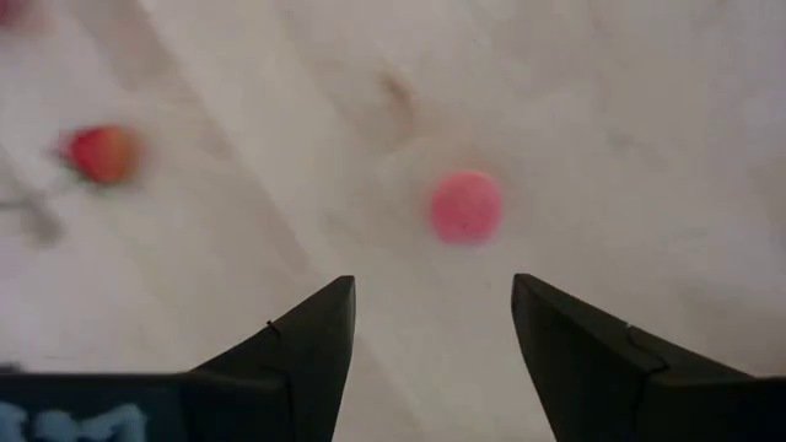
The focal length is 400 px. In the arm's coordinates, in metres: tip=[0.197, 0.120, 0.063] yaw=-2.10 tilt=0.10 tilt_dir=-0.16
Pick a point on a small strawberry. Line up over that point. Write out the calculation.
Small strawberry: pixel (100, 151)
Where the gripper would land: (423, 220)
Offset right in the picture: about -0.143 m
Offset up in the picture: about 0.031 m
Picture right, in the arm's axes = (cos(yaw), sin(yaw)) = (cos(-2.10), sin(-2.10)) = (-0.505, -0.863)
Picture up, in the arm's axes = (-sin(yaw), cos(yaw)) = (0.863, -0.505)
Move = offset right * picture right + offset up * picture up = -0.143 * (-0.505, -0.863) + 0.031 * (0.863, -0.505) = (0.099, 0.108) m
New position = tip + move = (0.197, 0.120) + (0.099, 0.108) = (0.296, 0.228) m
Length of the move = sqrt(0.099^2 + 0.108^2) = 0.147 m
Lined up already (within 0.02 m)? 0.147 >= 0.02, so no
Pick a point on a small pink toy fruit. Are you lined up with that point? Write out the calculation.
Small pink toy fruit: pixel (468, 194)
Where the gripper would land: (423, 220)
Offset right in the picture: about 0.020 m
Offset up in the picture: about 0.012 m
Picture right, in the arm's axes = (cos(yaw), sin(yaw)) = (cos(-2.10), sin(-2.10)) = (-0.505, -0.863)
Picture up, in the arm's axes = (-sin(yaw), cos(yaw)) = (0.863, -0.505)
Move = offset right * picture right + offset up * picture up = 0.020 * (-0.505, -0.863) + 0.012 * (0.863, -0.505) = (0.000, -0.023) m
New position = tip + move = (0.197, 0.120) + (0.000, -0.023) = (0.197, 0.097) m
Length of the move = sqrt(0.000^2 + (-0.023)^2) = 0.023 m
Lined up (within 0.02 m)? 0.023 >= 0.02, so no
